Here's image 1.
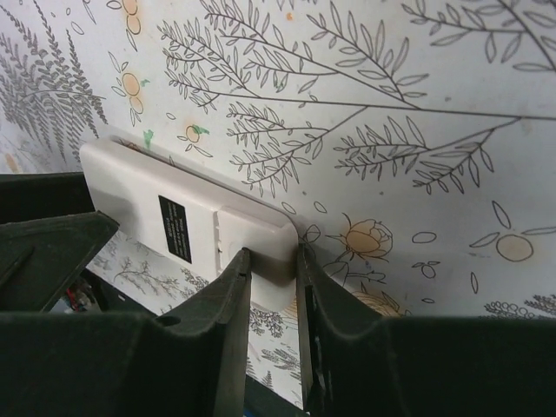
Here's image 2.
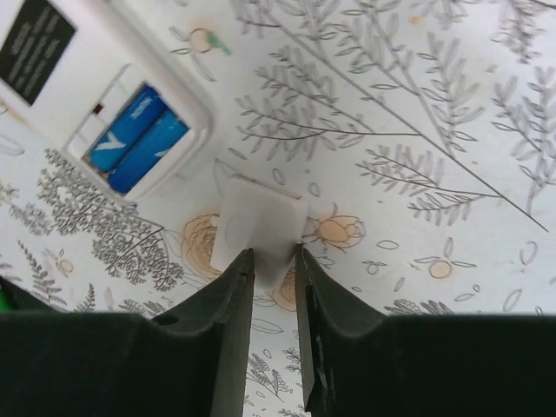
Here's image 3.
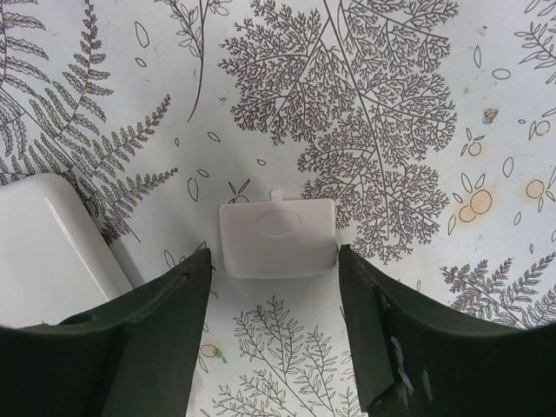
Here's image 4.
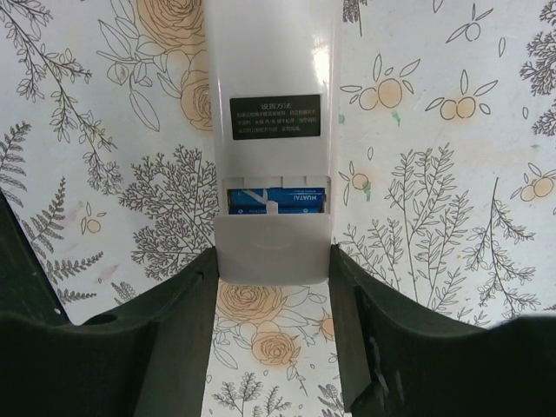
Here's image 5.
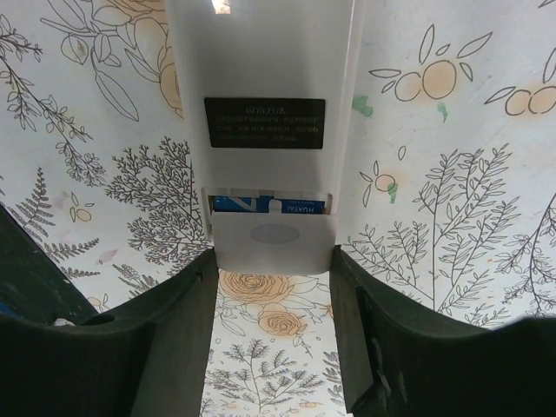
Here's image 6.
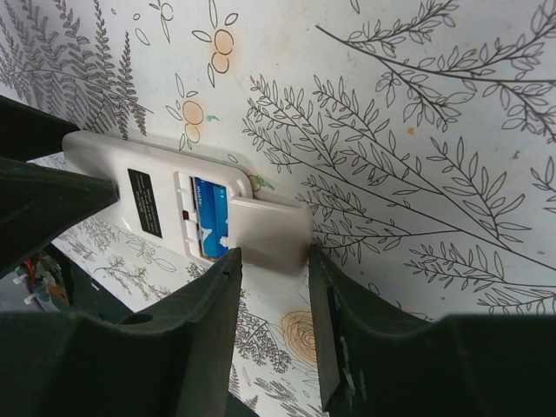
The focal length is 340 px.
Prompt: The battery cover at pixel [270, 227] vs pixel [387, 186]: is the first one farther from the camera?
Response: Yes.

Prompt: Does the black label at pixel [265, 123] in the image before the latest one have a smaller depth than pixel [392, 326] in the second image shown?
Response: No.

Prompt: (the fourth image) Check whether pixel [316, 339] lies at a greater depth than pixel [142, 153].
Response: Yes.

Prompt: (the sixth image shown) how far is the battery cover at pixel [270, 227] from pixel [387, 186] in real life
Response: 5.0 centimetres.

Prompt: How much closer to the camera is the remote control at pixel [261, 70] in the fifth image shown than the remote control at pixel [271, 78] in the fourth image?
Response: 3.7 centimetres.

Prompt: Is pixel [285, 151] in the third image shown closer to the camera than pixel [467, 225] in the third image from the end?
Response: Yes.

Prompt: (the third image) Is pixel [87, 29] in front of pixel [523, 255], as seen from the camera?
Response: Yes.

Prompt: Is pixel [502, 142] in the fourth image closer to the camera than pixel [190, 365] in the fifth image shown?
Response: No.

